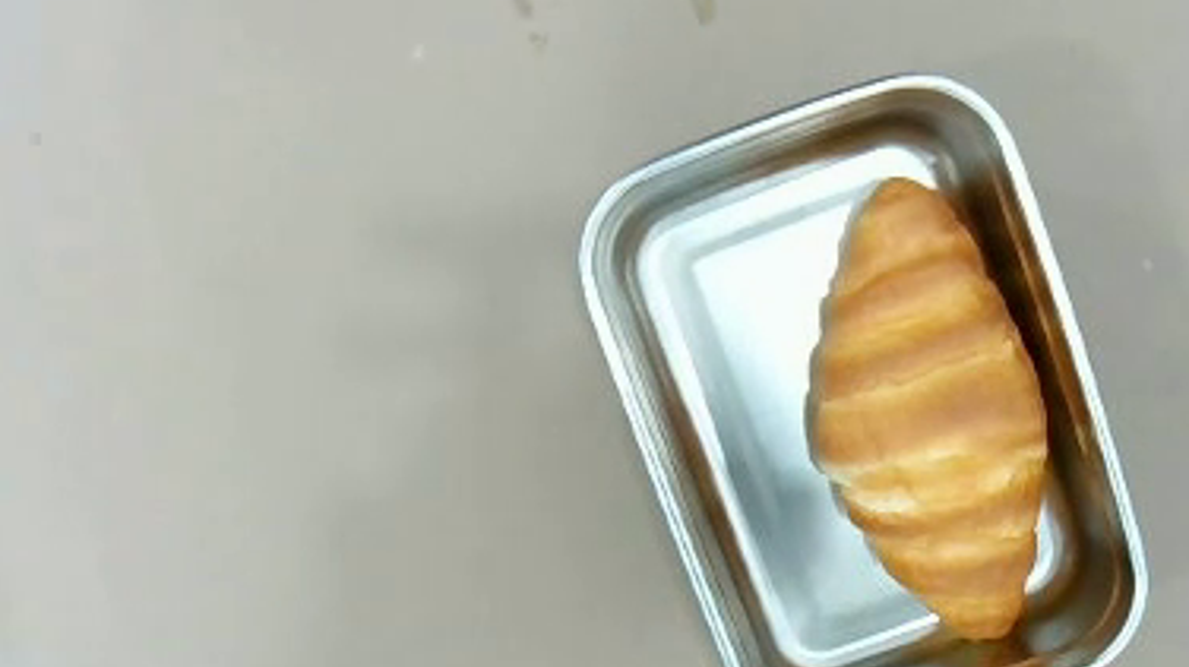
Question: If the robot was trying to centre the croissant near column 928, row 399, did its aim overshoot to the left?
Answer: Yes.

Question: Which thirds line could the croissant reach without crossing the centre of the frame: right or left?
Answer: Right.

